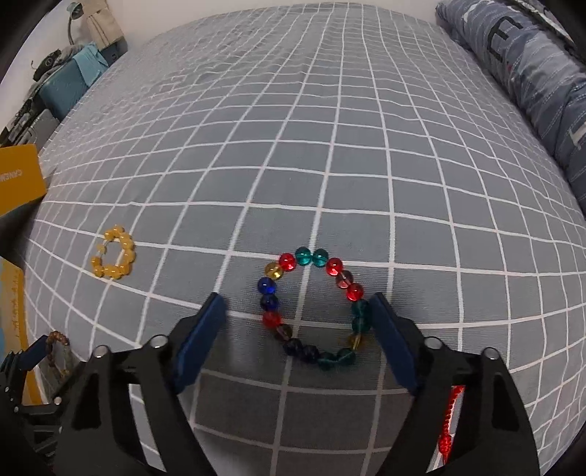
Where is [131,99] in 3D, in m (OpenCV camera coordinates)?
(-0.367, -0.304, 0.318)

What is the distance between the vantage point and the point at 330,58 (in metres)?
0.307

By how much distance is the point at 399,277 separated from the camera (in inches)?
4.81

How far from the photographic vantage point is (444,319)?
0.350ft

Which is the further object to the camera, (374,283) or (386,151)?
(386,151)

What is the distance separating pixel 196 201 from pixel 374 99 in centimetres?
23.6

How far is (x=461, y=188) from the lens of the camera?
154mm

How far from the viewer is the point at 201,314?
0.292 feet

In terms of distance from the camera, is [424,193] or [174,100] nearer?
[424,193]

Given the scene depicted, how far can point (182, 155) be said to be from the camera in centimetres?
18.9

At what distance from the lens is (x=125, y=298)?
0.398 ft

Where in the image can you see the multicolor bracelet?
[315,309]

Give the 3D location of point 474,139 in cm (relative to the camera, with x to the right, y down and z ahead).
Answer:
(21.1, -11.9, 19.1)

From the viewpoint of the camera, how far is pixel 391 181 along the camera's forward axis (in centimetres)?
15.9

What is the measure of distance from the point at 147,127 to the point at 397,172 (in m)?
0.316

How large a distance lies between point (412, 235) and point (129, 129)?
0.389 metres

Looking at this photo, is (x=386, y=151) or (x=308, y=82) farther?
(x=308, y=82)

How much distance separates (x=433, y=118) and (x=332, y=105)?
4.98 inches
